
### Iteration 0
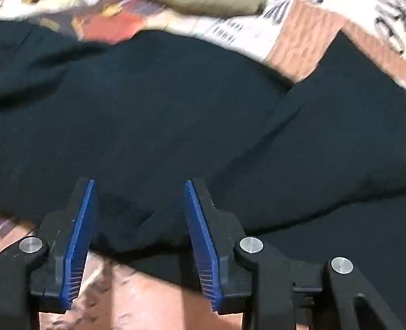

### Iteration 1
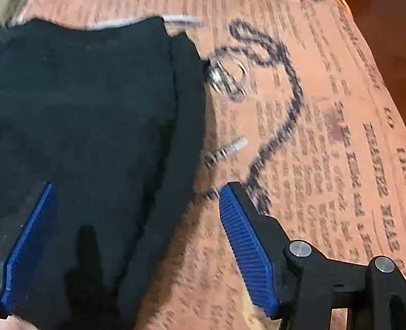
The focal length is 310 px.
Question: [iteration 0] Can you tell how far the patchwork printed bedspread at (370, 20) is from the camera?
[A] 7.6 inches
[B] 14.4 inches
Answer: B

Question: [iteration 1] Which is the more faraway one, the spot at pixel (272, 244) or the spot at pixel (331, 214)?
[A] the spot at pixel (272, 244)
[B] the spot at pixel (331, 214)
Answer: B

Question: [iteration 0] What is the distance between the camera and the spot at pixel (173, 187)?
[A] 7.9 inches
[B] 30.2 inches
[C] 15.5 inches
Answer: A

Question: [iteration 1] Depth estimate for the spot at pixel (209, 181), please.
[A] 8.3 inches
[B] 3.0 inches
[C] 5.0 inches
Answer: A

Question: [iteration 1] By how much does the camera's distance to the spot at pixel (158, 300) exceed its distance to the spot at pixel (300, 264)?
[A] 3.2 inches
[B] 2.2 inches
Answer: A

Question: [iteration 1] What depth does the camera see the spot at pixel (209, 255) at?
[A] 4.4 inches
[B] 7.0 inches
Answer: B

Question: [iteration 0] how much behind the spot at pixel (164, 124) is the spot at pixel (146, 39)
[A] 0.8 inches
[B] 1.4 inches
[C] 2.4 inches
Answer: C

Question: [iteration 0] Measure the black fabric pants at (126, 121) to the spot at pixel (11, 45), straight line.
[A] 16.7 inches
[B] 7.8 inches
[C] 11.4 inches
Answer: B

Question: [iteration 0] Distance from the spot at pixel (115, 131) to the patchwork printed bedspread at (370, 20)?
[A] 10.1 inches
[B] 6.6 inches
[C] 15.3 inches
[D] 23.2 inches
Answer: C

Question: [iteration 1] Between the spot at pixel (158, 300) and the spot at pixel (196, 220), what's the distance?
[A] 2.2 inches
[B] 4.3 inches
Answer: A

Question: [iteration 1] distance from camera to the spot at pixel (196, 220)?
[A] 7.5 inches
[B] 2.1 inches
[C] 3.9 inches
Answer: A

